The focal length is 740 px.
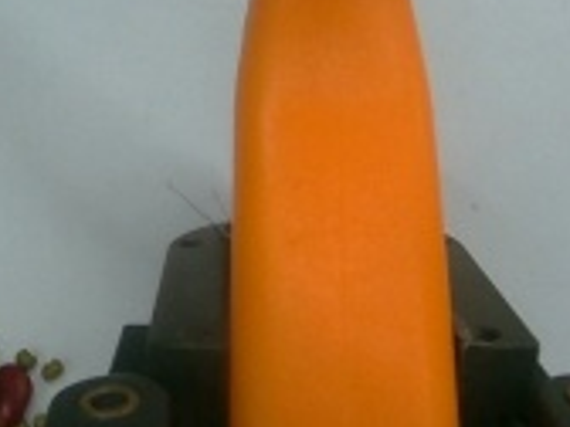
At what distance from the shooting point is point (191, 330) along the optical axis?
80 millimetres

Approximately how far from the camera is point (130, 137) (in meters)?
0.19

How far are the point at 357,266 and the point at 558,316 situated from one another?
0.12m

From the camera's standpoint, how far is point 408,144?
0.09 m

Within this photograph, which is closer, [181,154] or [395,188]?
[395,188]

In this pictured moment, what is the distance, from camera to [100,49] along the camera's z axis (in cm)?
20.4

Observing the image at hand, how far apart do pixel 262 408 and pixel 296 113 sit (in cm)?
3.4

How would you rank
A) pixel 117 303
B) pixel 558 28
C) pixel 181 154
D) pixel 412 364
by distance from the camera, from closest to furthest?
1. pixel 412 364
2. pixel 117 303
3. pixel 181 154
4. pixel 558 28

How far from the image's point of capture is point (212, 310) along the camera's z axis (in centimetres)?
8.5

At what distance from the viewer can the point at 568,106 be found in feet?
0.68

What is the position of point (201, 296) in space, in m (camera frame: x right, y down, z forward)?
(-0.010, 0.010, 0.088)

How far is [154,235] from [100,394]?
10.8cm

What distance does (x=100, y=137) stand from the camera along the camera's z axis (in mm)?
190

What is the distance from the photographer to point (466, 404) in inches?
3.09

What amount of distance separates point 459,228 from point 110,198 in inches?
3.46

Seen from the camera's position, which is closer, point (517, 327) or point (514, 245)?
point (517, 327)

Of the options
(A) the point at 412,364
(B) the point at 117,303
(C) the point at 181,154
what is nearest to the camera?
(A) the point at 412,364

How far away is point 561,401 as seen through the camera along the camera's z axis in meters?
0.07

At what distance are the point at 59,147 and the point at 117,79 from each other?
0.084 feet

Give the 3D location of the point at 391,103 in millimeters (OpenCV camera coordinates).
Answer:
(12, -13, 87)

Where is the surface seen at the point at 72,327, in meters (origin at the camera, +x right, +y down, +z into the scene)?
(-0.049, 0.026, 0.167)

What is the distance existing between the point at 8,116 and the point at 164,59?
1.77 inches

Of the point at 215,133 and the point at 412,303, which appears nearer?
the point at 412,303
